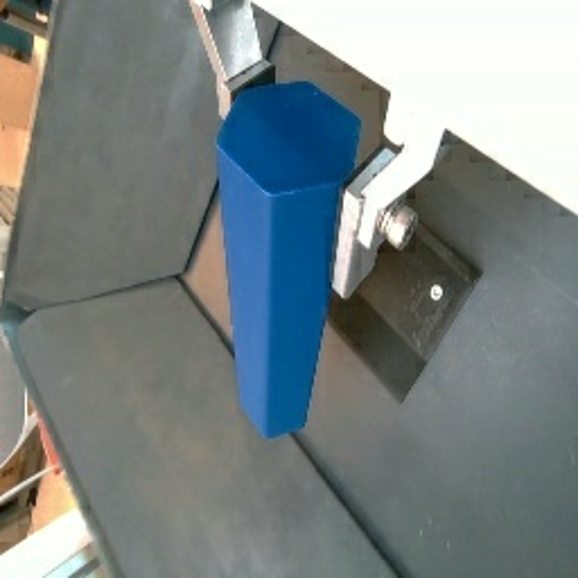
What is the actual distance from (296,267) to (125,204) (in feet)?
1.266

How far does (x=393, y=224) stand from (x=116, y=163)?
1.355 ft

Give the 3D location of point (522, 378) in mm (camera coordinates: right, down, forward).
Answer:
(202, 56, 294)

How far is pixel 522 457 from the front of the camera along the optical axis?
296 millimetres

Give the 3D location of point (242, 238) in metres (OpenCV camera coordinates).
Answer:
(-0.014, -0.013, 0.125)

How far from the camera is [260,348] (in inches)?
6.02

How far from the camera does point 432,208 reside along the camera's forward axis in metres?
0.324

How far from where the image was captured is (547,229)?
11.03 inches

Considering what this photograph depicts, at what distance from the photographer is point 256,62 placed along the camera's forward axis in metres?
0.134

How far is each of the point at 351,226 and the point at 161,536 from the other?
14.32 inches

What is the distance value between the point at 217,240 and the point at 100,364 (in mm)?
191

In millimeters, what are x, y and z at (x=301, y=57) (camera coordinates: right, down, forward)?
(21, -191, 385)

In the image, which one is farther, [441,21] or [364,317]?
[364,317]

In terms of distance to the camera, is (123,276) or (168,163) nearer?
(168,163)

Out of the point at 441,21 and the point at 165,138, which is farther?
the point at 165,138

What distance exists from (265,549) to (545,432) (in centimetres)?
26.9

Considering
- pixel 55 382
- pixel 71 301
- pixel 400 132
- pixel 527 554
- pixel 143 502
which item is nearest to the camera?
pixel 400 132

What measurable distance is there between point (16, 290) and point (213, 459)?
1.045ft

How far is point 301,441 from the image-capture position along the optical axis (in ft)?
1.340

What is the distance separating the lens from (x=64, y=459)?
400 millimetres

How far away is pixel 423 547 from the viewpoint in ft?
1.124

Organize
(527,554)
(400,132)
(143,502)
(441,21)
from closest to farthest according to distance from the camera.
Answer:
(441,21), (400,132), (527,554), (143,502)

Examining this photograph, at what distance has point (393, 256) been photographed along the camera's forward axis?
336 millimetres
